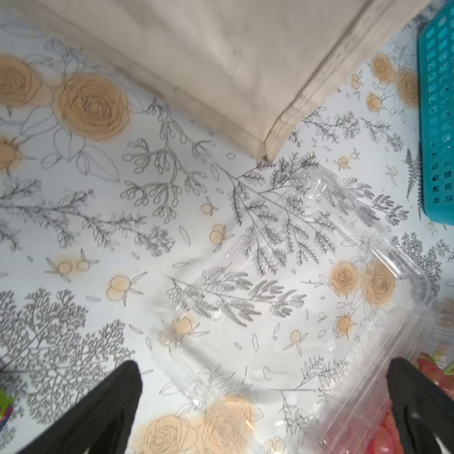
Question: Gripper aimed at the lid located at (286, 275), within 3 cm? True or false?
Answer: false

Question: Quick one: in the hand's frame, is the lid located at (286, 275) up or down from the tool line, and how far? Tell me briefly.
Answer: Move the gripper 3.9 cm down.

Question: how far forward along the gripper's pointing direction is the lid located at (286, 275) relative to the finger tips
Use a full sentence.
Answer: Along the gripper's pointing direction, the lid located at (286, 275) lies ahead of the fingertips by 10.5 cm.

